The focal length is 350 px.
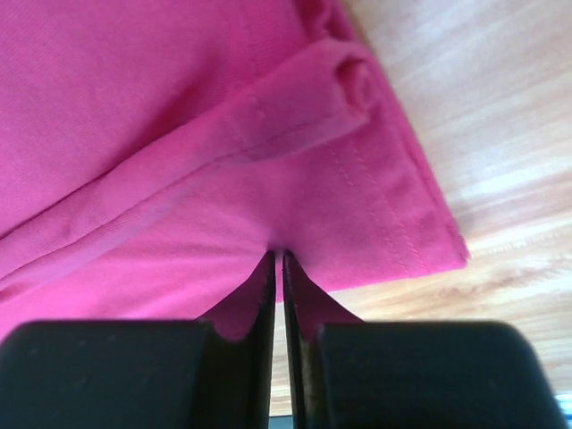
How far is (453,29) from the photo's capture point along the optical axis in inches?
3.09

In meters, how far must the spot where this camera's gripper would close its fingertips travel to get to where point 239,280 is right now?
0.031

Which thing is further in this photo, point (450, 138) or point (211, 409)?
point (450, 138)

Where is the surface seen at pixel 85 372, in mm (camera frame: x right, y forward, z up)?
(-18, 31, -15)

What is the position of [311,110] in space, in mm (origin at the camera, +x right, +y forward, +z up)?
(8, 91, 27)

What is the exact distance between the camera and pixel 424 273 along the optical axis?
0.474 ft

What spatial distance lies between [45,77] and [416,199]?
118mm

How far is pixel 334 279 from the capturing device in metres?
0.157

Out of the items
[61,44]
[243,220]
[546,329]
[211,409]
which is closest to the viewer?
[211,409]

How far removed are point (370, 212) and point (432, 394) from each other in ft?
0.318

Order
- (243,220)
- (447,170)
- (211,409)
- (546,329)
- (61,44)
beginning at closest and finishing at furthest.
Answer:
(211,409), (61,44), (447,170), (243,220), (546,329)

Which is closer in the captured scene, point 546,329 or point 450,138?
point 450,138

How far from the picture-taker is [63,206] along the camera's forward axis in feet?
0.436

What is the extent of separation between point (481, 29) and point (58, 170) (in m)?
0.134

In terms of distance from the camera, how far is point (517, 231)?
0.129 meters

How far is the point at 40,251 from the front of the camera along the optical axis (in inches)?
5.91

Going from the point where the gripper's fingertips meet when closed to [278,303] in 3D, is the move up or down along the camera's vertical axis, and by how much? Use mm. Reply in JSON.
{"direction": "down", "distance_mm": 29}

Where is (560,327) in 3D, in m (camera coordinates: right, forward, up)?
(0.151, 0.185, -0.062)

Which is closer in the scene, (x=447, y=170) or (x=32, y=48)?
(x=32, y=48)

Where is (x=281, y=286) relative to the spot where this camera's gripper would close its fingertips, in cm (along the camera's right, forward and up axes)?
(0.1, 1.5, -1.4)

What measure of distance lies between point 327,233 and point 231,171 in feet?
0.151

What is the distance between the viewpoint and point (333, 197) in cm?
12.1

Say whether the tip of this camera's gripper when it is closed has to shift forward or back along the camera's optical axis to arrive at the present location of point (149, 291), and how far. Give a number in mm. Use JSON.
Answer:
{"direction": "forward", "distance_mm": 34}

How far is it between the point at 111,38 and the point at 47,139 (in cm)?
4.6

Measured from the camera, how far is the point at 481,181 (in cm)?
11.2

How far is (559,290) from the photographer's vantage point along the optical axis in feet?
0.518

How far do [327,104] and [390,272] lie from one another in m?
0.087
